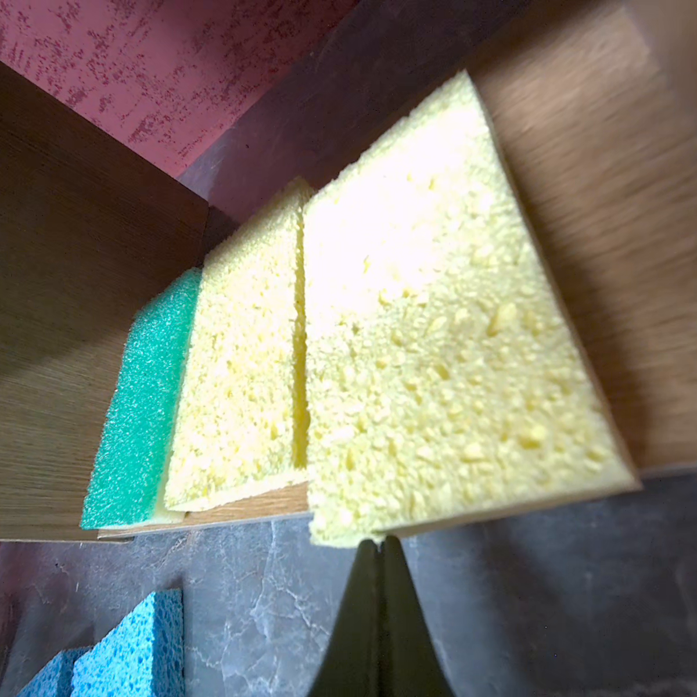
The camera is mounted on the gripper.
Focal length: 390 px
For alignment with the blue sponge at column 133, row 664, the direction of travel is left.
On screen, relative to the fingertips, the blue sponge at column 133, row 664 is lower.
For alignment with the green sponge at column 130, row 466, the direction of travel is left.
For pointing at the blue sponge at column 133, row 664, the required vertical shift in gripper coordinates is down.
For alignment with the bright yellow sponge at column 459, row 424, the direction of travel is right.
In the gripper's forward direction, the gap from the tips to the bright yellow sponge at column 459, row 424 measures 0.7 centimetres.
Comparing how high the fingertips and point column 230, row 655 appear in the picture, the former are higher.
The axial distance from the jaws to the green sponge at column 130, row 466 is 7.4 centimetres.
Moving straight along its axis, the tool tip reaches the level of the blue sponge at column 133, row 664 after 3.2 centimetres.
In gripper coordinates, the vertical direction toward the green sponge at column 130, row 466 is down.
